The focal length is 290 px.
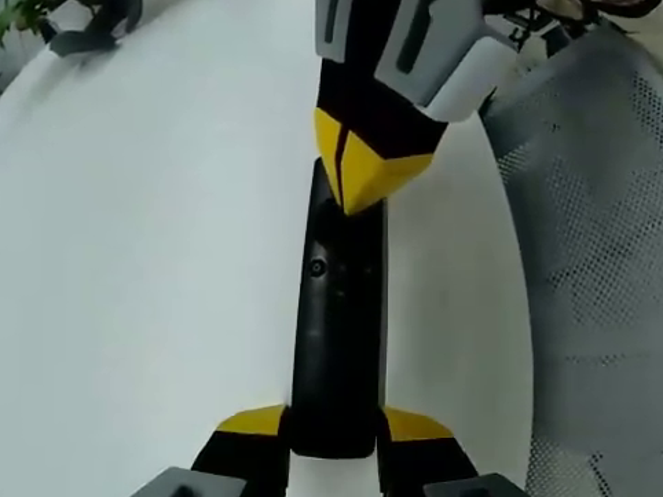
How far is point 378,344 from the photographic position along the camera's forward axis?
0.111m

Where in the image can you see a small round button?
(317, 269)

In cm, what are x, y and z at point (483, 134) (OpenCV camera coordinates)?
(11.8, -9.0, 19.3)

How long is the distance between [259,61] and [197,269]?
0.192 m

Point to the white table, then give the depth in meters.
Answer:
(116, 267), 0.144 meters

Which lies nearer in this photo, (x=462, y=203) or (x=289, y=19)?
(x=462, y=203)

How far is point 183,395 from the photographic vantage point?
0.398 ft

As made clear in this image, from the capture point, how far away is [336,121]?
4.27 inches

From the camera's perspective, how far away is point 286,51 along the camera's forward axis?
222 mm

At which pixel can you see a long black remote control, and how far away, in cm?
[336, 322], 11.6 cm

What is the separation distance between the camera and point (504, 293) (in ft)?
0.483

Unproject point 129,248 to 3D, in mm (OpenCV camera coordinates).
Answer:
(-124, -1, 149)

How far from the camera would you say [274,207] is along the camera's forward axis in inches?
6.33

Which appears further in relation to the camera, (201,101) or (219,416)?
(201,101)

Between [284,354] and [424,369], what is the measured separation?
70mm

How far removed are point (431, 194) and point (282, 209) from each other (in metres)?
0.089

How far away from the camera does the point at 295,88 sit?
0.200m

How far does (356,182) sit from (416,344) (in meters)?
0.084

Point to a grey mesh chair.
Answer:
[625, 267]

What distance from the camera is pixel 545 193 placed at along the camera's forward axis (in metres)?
0.157

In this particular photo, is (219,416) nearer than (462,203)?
Yes
